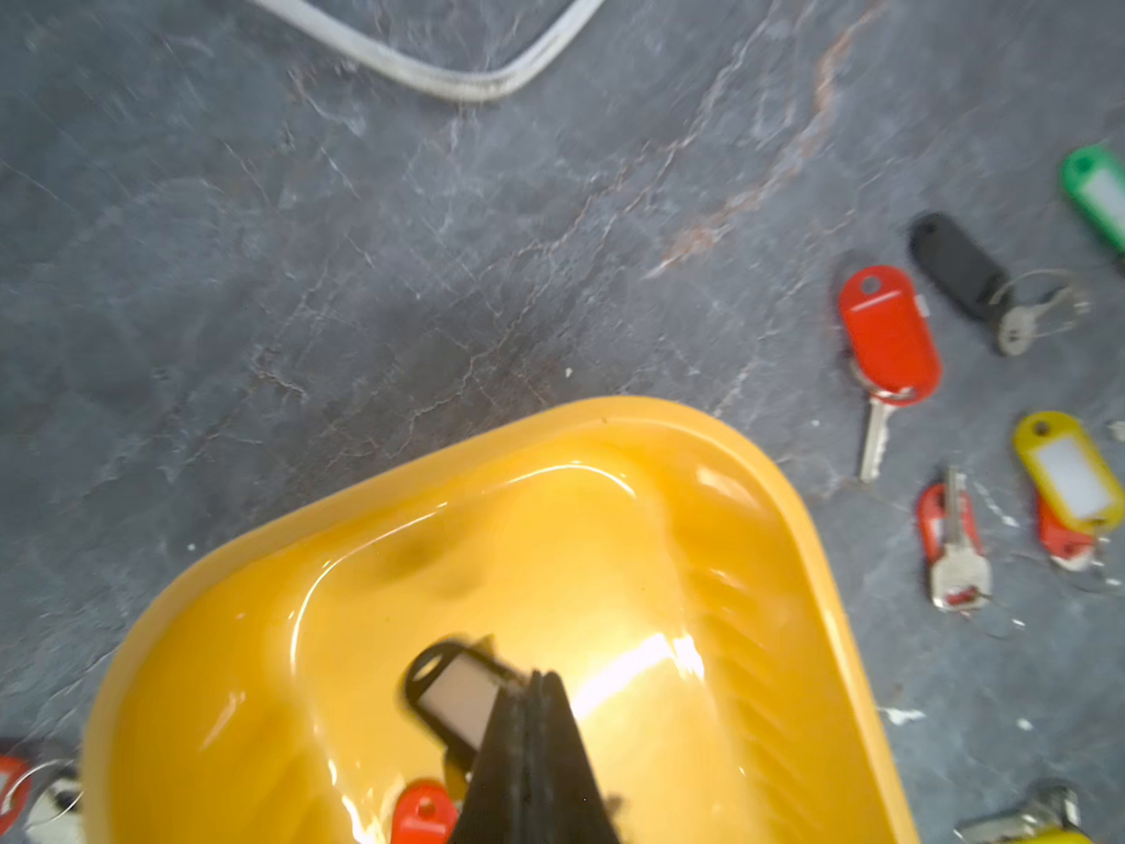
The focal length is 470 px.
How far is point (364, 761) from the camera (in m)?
0.158
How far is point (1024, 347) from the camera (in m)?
0.188
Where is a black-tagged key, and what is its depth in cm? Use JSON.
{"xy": [956, 265], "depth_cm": 18.4}
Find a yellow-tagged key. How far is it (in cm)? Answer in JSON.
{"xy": [1083, 494], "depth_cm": 18.5}
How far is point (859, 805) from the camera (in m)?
0.126
